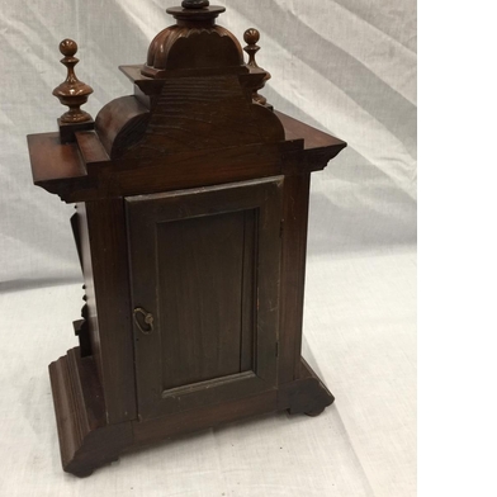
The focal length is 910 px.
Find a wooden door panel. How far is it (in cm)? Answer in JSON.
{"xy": [204, 294], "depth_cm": 74.1}
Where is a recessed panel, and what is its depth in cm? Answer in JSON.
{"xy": [206, 296], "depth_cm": 74.2}
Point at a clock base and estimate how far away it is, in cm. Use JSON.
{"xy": [137, 434], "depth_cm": 76.7}
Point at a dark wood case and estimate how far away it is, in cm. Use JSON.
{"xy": [180, 238], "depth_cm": 71.9}
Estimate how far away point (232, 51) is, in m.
0.688
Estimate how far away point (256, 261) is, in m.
0.744
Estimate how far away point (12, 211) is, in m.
1.033
